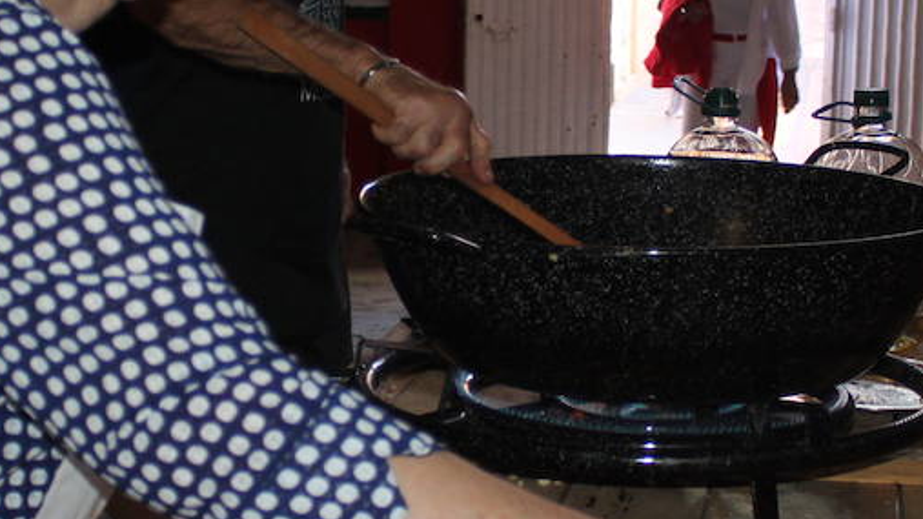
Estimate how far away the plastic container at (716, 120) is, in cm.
324.7
